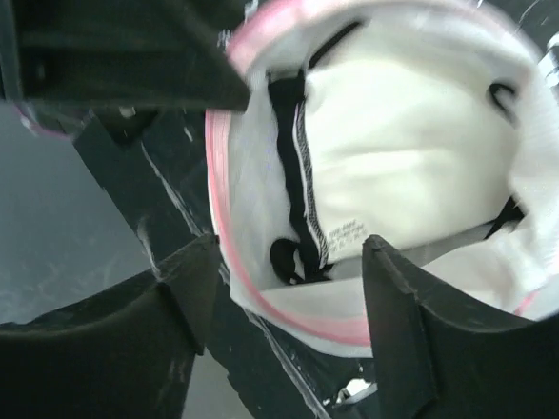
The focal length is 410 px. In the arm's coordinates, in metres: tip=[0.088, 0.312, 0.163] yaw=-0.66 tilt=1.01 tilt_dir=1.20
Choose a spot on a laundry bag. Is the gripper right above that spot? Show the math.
Laundry bag: pixel (403, 140)
Going straight down, the gripper lands at: (383, 235)
Gap right in the image ~ 0.024 m
Gap up in the image ~ 0.054 m
Image right, in the arm's axes = (cos(yaw), sin(yaw)) = (cos(-0.66), sin(-0.66)) = (0.790, -0.613)
Image up, in the arm's axes = (-sin(yaw), cos(yaw)) = (0.613, 0.790)
Move = gap right * image right + gap up * image up = 0.024 * (0.790, -0.613) + 0.054 * (0.613, 0.790) = (0.052, 0.028) m
Goal = tip + move = (0.088, 0.312) + (0.052, 0.028) = (0.140, 0.340) m
Distance to move = sqrt(0.052**2 + 0.028**2) = 0.059 m
Lined up (within 0.02 m)? 0.059 >= 0.02, so no
